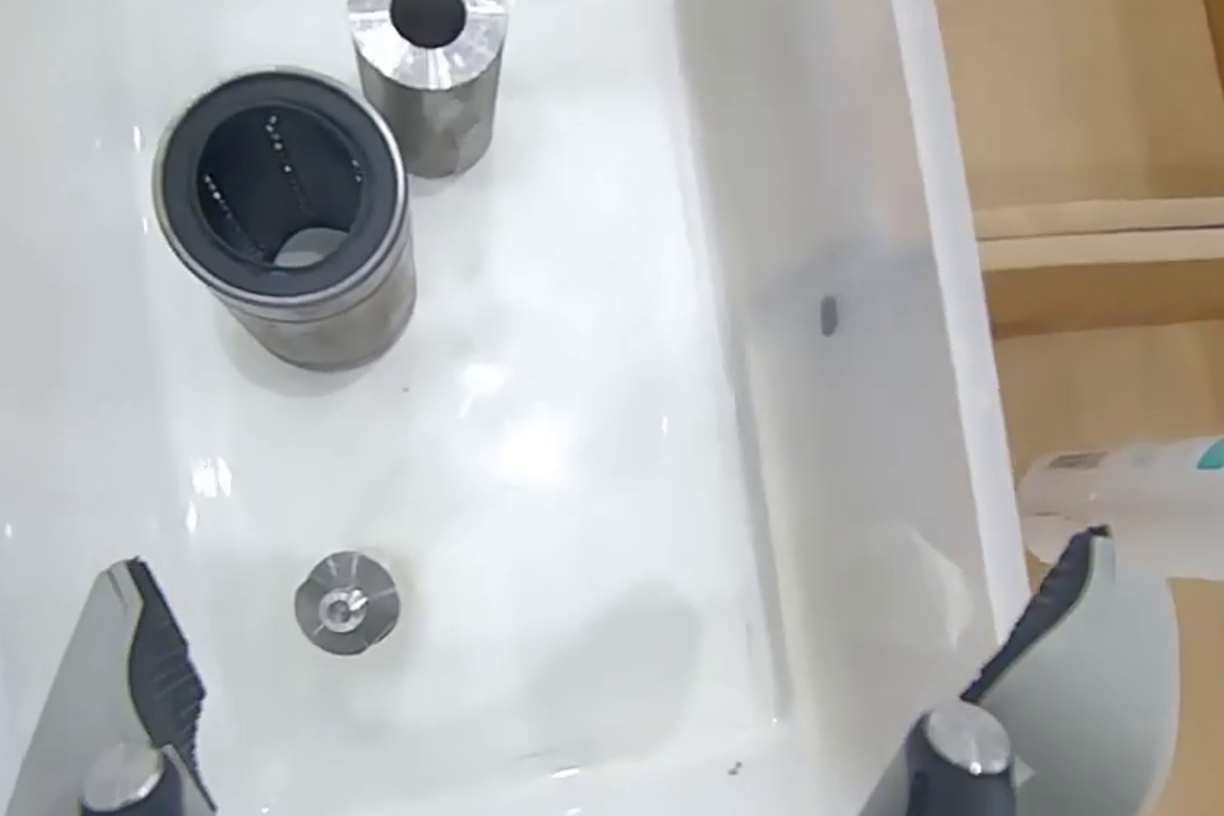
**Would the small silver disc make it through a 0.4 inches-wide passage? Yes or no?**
No.

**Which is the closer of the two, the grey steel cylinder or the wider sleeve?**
The grey steel cylinder.

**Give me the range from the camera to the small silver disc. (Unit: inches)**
~7.4 inches.

